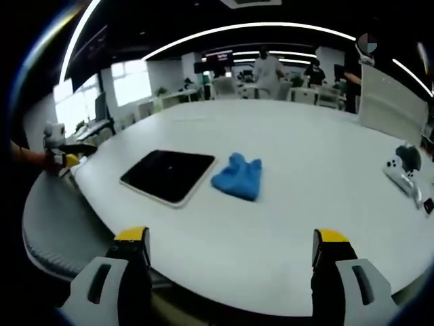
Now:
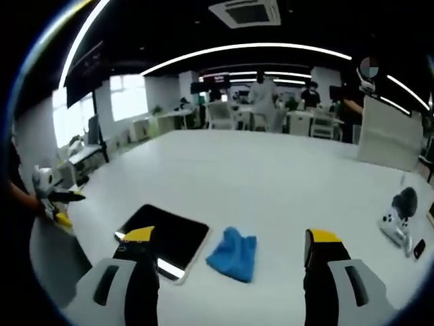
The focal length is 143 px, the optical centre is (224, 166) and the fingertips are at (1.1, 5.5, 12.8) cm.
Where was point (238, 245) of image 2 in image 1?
[243, 167]
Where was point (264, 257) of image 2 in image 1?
[269, 180]
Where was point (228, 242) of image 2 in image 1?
[233, 165]
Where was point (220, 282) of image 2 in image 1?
[223, 202]
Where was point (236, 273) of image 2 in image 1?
[240, 189]
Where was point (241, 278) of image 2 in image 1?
[246, 195]
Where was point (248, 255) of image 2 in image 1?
[253, 176]
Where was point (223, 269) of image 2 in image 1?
[226, 187]
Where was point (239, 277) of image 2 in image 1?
[243, 194]
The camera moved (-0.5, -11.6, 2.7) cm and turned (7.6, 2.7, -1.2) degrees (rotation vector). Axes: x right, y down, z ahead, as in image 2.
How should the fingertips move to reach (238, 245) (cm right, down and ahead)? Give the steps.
In image 1: (243, 167)
Lens distortion: too large to triangulate
Depth ≈ 24.7 cm
Right of the camera ≈ 2.7 cm
Down from the camera ≈ 15.3 cm
From the fingertips = (right, down, depth) - fingertips = (2.7, 15.3, 24.7) - (1.1, 5.5, 12.8) = (1.6, 9.8, 11.9) cm
Would closing now pinch that exact spot? no
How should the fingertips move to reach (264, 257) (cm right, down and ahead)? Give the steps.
In image 1: (269, 180)
Lens distortion: too large to triangulate
Depth ≈ 23.6 cm
Right of the camera ≈ 7.9 cm
Down from the camera ≈ 18.0 cm
From the fingertips = (right, down, depth) - fingertips = (7.9, 18.0, 23.6) - (1.1, 5.5, 12.8) = (6.8, 12.5, 10.8) cm
Would closing now pinch that exact spot? no
